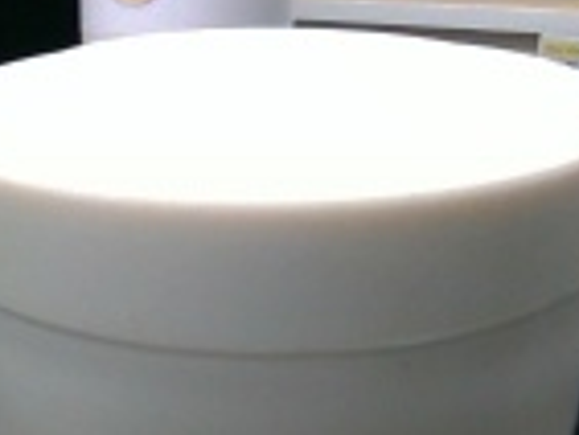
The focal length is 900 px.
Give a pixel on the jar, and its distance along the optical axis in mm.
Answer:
[277,297], 57 mm

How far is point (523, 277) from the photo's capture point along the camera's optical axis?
0.06m

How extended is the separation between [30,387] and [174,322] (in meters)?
0.01

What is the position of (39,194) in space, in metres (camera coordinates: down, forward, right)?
(-0.002, 0.058, -0.017)

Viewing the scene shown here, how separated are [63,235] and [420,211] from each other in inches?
0.91

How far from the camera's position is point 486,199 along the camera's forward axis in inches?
2.36

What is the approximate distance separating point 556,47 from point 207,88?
5.142 ft

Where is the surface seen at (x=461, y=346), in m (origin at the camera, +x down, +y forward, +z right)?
(0.009, 0.063, 0.012)

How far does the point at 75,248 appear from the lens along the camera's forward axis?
5.8 centimetres

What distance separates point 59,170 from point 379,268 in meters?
0.02

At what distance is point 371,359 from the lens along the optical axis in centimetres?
6.0

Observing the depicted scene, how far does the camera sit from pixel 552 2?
1.59 metres

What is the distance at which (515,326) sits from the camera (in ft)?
0.21

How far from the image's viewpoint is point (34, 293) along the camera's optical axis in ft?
0.20

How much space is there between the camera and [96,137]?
0.215 feet
